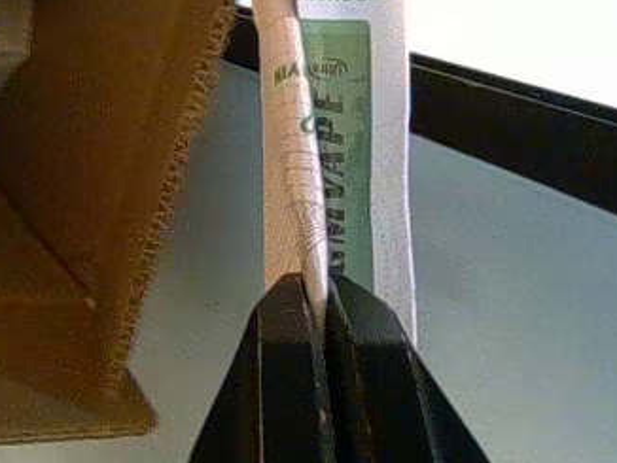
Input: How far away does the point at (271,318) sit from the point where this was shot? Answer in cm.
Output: approx. 8.7 cm
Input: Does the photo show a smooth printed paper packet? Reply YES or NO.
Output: YES
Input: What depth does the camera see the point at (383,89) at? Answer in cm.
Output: approx. 14.1 cm
